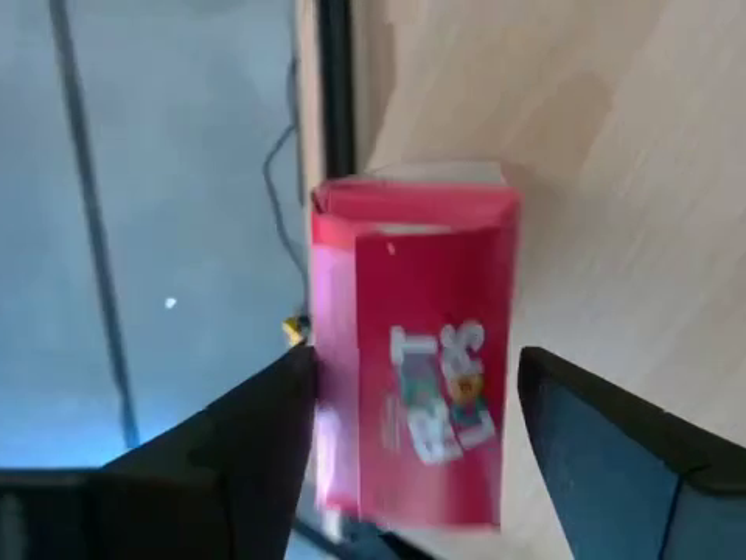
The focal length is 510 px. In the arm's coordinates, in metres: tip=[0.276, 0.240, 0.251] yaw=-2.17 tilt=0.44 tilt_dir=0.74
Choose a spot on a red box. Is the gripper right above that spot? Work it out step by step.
Red box: pixel (414, 366)
Going straight down, the gripper lands at: (426, 372)
Error right in the picture: about 0.004 m
Error up in the picture: about 0.009 m
Picture right, in the arm's axes = (cos(yaw), sin(yaw)) = (cos(-2.17), sin(-2.17)) = (-0.564, -0.826)
Picture up, in the arm's axes = (-sin(yaw), cos(yaw)) = (0.826, -0.564)
Move = error right * picture right + error up * picture up = 0.004 * (-0.564, -0.826) + 0.009 * (0.826, -0.564) = (0.005, -0.008) m
Target = tip + move = (0.276, 0.240) + (0.005, -0.008) = (0.281, 0.232) m
Distance to move = sqrt(0.005^2 + (-0.008)^2) = 0.009 m
Lined up (within 0.02 m)? 0.009 < 0.02, so yes
